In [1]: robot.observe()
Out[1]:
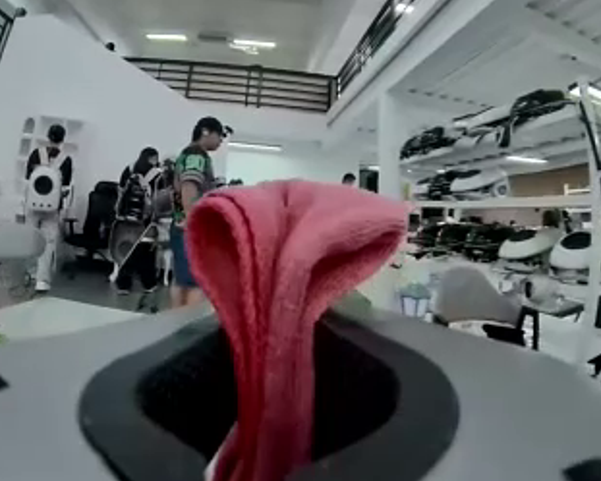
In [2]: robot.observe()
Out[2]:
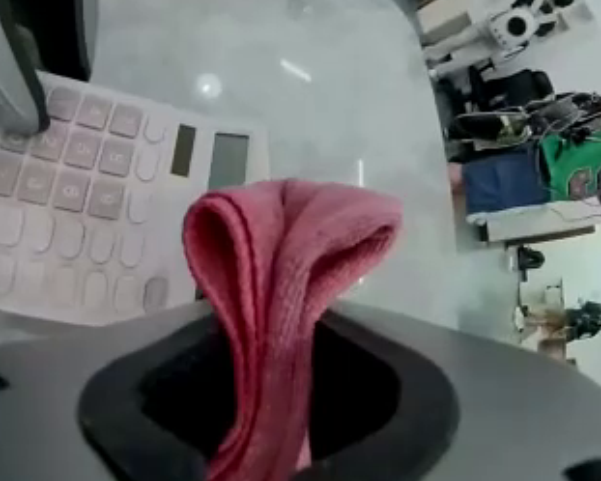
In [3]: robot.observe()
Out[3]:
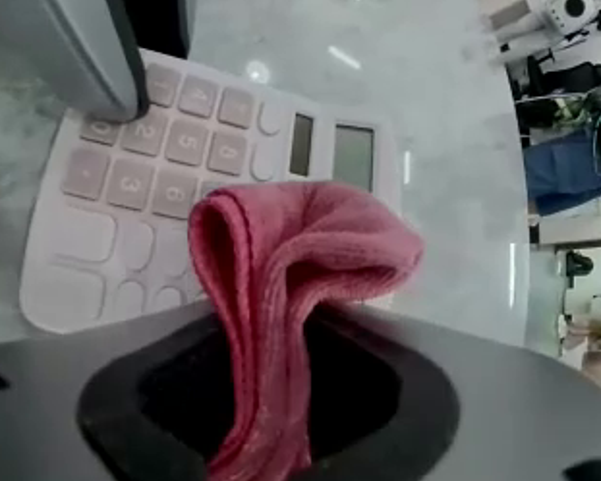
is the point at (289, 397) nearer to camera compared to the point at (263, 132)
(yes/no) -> yes
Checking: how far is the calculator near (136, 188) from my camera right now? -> ~0.10 m
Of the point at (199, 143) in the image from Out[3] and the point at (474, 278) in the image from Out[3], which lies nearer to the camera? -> the point at (199, 143) in the image from Out[3]
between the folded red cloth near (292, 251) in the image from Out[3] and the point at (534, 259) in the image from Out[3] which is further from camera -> the point at (534, 259) in the image from Out[3]
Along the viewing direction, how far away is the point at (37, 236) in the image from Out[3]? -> ~0.08 m
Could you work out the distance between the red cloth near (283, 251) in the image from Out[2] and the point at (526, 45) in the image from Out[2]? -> ~3.80 m
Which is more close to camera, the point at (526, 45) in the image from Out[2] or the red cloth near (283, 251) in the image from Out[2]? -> the red cloth near (283, 251) in the image from Out[2]
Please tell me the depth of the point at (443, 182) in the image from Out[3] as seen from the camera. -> ~0.26 m
